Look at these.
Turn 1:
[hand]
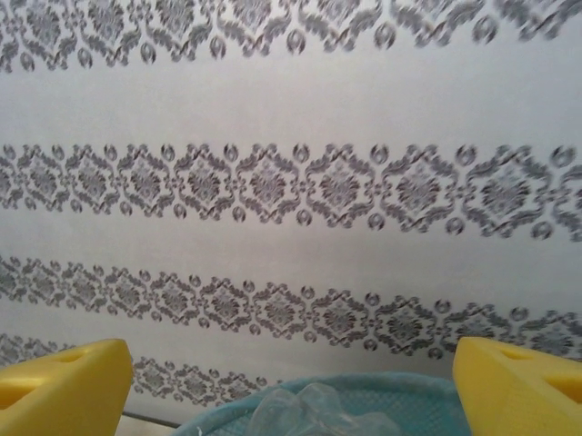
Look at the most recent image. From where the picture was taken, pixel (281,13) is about 24.1 cm away.
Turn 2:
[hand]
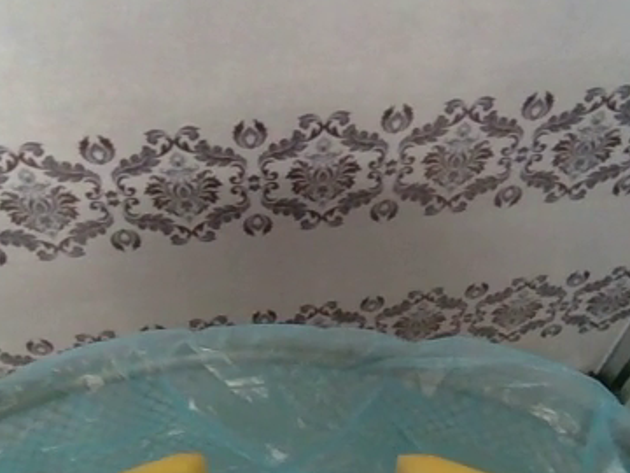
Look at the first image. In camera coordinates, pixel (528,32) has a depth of 21.3 cm.
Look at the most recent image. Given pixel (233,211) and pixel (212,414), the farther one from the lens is pixel (233,211).
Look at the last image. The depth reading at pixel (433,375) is 15.2 cm.
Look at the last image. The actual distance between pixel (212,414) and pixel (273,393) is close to 1.4 cm.
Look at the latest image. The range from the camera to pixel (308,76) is 25.5 cm.
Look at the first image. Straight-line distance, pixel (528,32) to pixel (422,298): 20.8 cm.
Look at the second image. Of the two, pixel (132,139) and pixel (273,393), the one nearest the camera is pixel (273,393).
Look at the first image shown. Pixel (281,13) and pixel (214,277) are 24.1 cm apart.
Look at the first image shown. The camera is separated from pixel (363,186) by 28.0 cm.
